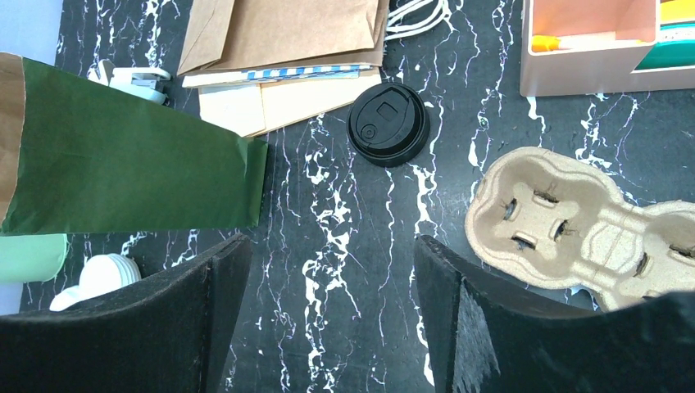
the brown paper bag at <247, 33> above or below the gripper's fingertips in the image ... Above.
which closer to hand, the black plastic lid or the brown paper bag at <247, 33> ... The black plastic lid.
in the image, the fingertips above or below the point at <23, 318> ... Above.
